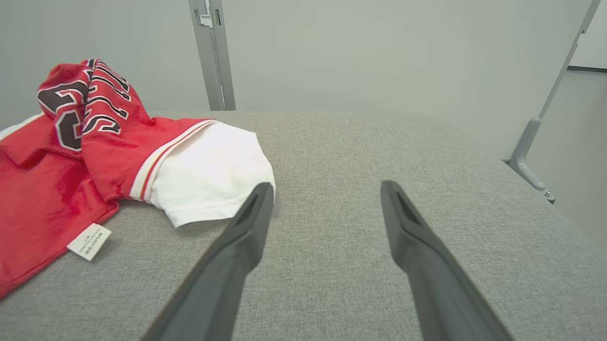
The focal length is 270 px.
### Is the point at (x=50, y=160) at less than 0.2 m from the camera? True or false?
False

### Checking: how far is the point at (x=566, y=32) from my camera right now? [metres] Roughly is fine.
About 0.69 m.

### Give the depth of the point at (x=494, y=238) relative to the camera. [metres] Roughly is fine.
0.24 m.

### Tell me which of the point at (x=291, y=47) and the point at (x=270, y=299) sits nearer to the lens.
Should be the point at (x=270, y=299).

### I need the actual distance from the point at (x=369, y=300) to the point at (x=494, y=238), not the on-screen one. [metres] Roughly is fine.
About 0.14 m.

